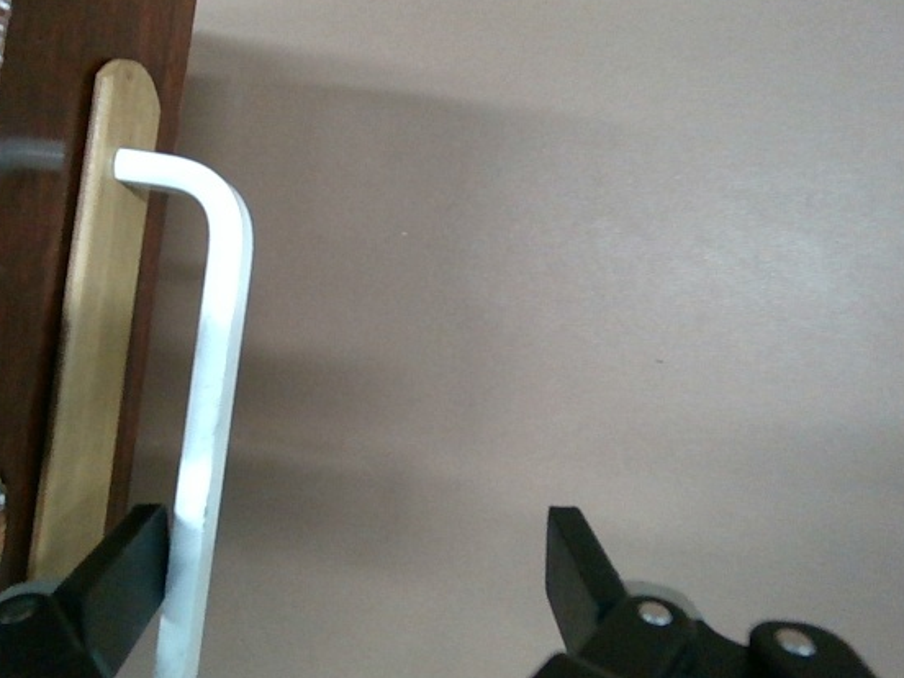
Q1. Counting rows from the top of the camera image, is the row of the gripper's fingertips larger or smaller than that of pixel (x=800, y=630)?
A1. Smaller.

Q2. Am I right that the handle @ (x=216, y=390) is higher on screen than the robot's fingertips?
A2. Yes.

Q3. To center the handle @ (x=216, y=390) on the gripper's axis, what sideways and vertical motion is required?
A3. Left 30mm / up 44mm.

